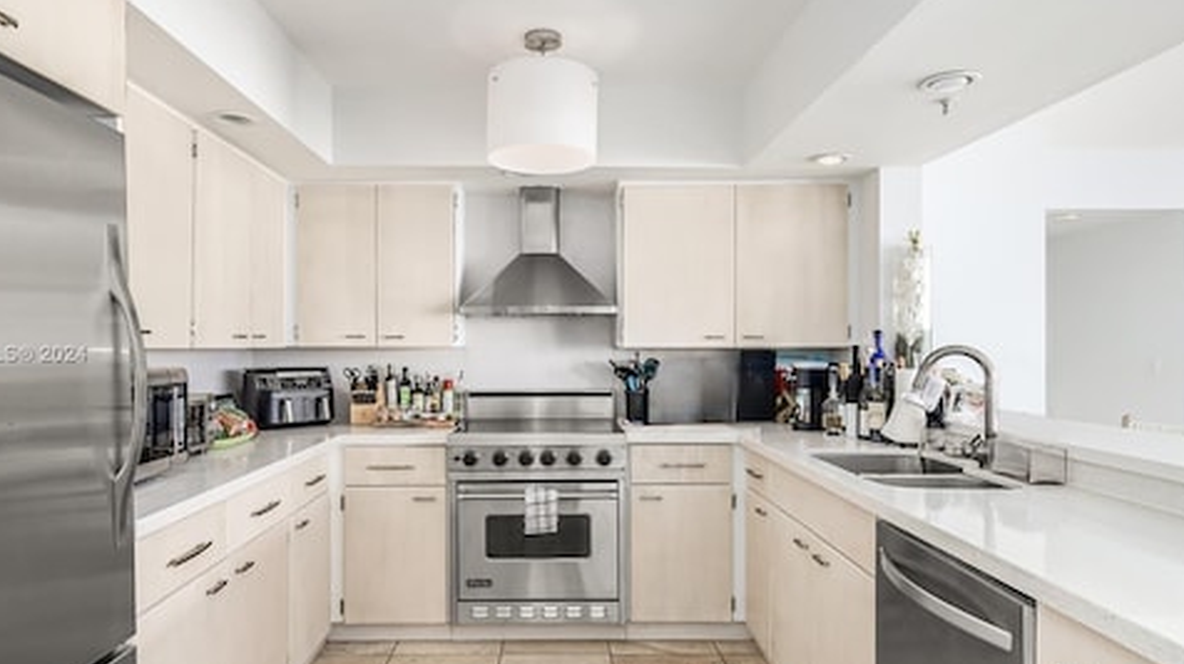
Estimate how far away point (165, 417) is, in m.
2.225
